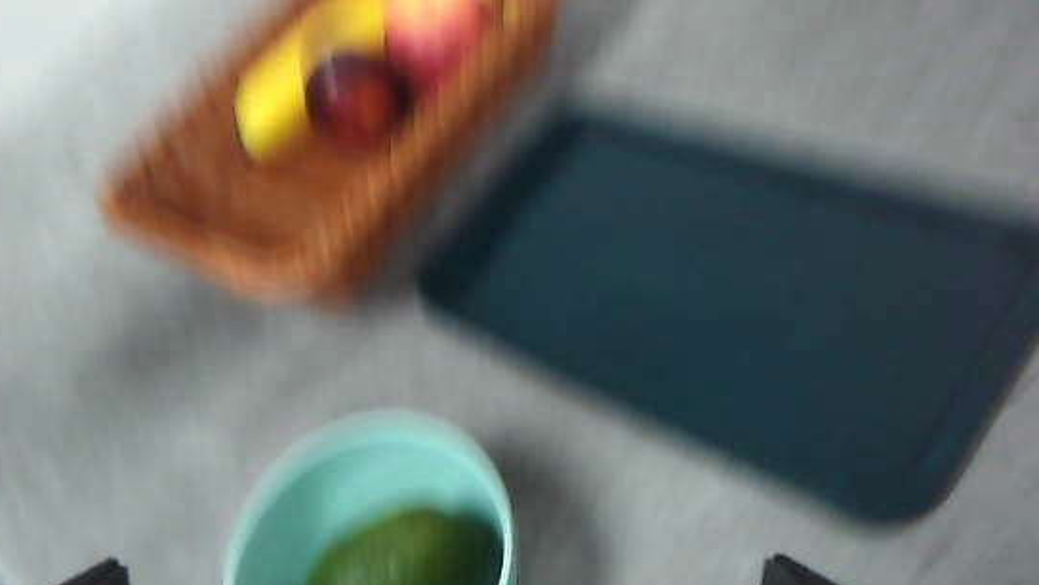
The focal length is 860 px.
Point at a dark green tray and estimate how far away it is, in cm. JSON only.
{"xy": [830, 328], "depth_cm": 37.7}
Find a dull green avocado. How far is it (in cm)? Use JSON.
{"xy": [418, 570], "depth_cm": 33.6}
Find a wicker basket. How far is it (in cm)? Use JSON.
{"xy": [220, 229], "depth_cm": 54.8}
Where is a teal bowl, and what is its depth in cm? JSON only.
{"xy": [372, 465], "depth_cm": 37.0}
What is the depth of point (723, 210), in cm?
43.0
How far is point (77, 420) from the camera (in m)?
0.510
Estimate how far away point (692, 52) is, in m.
0.506
